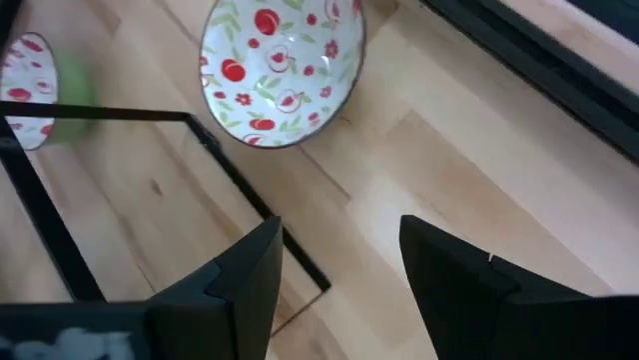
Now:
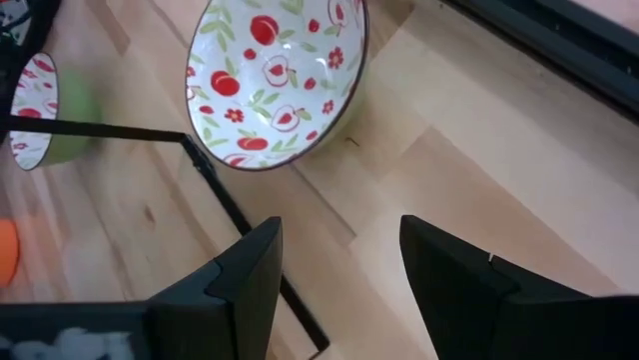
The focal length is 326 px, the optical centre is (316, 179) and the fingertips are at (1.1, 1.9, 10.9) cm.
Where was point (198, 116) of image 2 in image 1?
[213, 101]
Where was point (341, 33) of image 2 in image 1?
[337, 28]
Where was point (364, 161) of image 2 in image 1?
[356, 137]
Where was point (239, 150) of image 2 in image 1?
[251, 130]
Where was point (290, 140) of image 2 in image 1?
[294, 120]
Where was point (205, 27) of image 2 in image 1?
[215, 20]
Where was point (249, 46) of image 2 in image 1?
[252, 36]
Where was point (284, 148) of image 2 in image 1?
[290, 128]
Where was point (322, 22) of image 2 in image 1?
[319, 17]
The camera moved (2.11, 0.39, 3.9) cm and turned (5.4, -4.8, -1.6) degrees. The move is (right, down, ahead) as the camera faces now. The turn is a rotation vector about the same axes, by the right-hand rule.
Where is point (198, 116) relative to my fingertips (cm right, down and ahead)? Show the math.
Match in image 1: (213, 101)
Lens distortion: small
With the camera's turn undone = (213, 101) rotated by (-5.4, 4.8, 1.6) degrees = (246, 132)
Shift in x = 246 - 198 = 48 px
Pixels from centre = 246 - 316 = -70 px
Depth = (focal length * move right - pixels from centre * move ahead) / shift = (326 * 2.11 - (-70) * 3.9) / 48 = (687.86 - (-273)) / 48 = 960.86 / 48 = 20.0 cm
Right of the camera = (x - centre x) * depth / focal length = (198 - 316) * 20.0 / 326 = -7.2 cm
Down from the camera = (y - centre y) * depth / focal length = (116 - 179) * 20.0 / 326 = -3.9 cm
From the fingertips = (right, down, depth) - fingertips = (-7.2, -3.9, 20.0) - (1.1, 1.9, 10.9) = (-8.3, -5.8, 9.1) cm
Would the fingertips close on that exact spot? no
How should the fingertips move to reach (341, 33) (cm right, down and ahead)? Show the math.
Match in image 1: (337, 28)
Lens distortion: small
With the camera's turn undone = (337, 28) rotated by (-5.4, 4.8, 1.6) degrees = (367, 64)
Shift in y = 64 - 33 = 31 px
Pixels from centre = 64 - 179 = -115 px
Depth = (focal length * move down - pixels from centre * move ahead) / shift = (326 * 0.39 - (-115) * 3.9) / 31 = (127.14 - (-448.5)) / 31 = 575.64 / 31 = 18.6 cm
Right of the camera = (x - centre x) * depth / focal length = (341 - 316) * 18.6 / 326 = 1.4 cm
Down from the camera = (y - centre y) * depth / focal length = (33 - 179) * 18.6 / 326 = -8.3 cm
From the fingertips = (right, down, depth) - fingertips = (1.4, -8.3, 18.6) - (1.1, 1.9, 10.9) = (0.3, -10.2, 7.7) cm
Would the fingertips close on that exact spot? no
